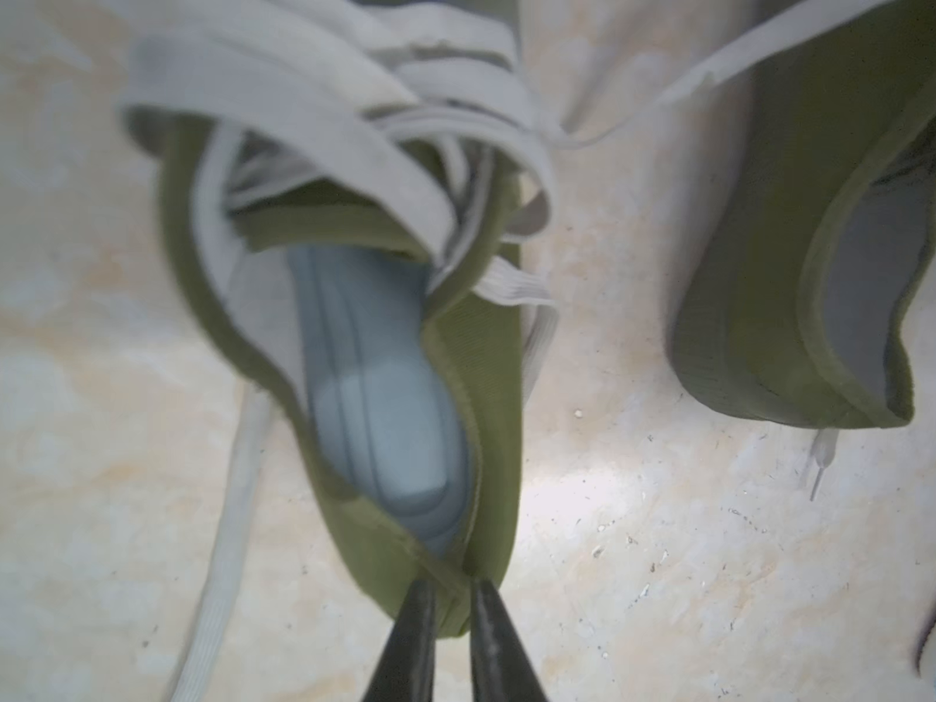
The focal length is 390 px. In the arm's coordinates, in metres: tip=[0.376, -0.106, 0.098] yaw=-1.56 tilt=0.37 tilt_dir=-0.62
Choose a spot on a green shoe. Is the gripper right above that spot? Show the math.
Green shoe: at (870, 100)
Where the gripper would land: (398, 456)
Error right in the image ≈ 0.137 m
Error up in the image ≈ 0.121 m
Image right, in the arm's axes = (cos(yaw), sin(yaw)) = (cos(-1.56), sin(-1.56)) = (0.011, -1.000)
Image up, in the arm's axes = (-sin(yaw), cos(yaw)) = (1.000, 0.011)
Move = error right × image right + error up × image up = 0.137 × (0.011, -1.000) + 0.121 × (1.000, 0.011) = (0.123, -0.136) m
Goal = tip + move = (0.376, -0.106) + (0.123, -0.136) = (0.499, -0.242) m
Distance to move = √(0.123² + (-0.136)²) = 0.183 m
Lined up (within 0.02 m)? 0.183 ≥ 0.02, so no
